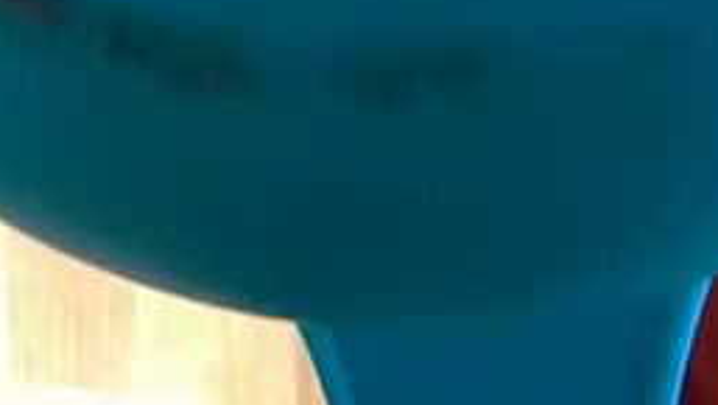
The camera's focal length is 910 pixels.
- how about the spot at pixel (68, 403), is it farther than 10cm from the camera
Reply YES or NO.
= YES.
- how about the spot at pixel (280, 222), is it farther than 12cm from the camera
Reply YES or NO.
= NO.
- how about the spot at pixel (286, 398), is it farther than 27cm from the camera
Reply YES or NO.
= YES.
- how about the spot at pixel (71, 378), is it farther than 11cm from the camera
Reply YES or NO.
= YES.
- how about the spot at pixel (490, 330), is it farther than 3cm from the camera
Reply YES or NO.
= YES.
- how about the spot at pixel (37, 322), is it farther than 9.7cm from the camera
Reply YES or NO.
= YES.
